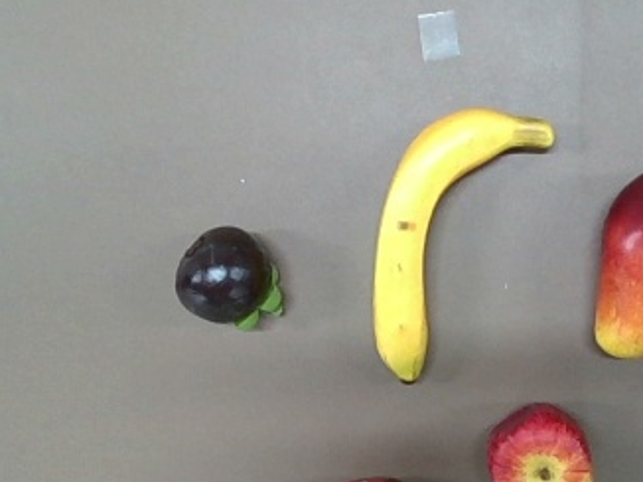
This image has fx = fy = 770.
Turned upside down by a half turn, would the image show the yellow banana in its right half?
No

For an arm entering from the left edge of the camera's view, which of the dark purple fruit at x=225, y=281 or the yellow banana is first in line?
The dark purple fruit

